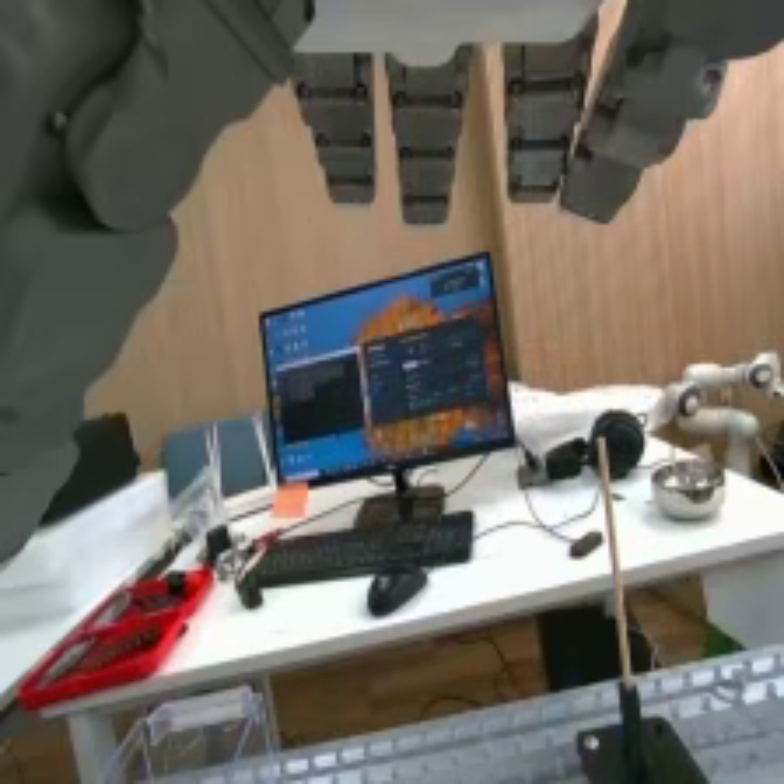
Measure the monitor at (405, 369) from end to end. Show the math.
Real span ≈ 51.8 cm
Opposite edges: (271, 388), (500, 356)
Span in pixels = √((500 - 271)² + (388 - 356)²) = 231 px
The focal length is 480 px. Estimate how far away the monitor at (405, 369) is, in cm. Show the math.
Distance from the camera = focal length · real span / span in pixels = 480 · 51.8 / 231 = 107.6 cm
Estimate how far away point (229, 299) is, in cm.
277.7
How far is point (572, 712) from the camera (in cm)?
38.9
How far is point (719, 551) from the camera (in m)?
0.678
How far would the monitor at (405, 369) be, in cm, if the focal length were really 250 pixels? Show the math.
Distance from the camera = focal length · real span / span in pixels = 250 · 51.8 / 231 = 56.1 cm
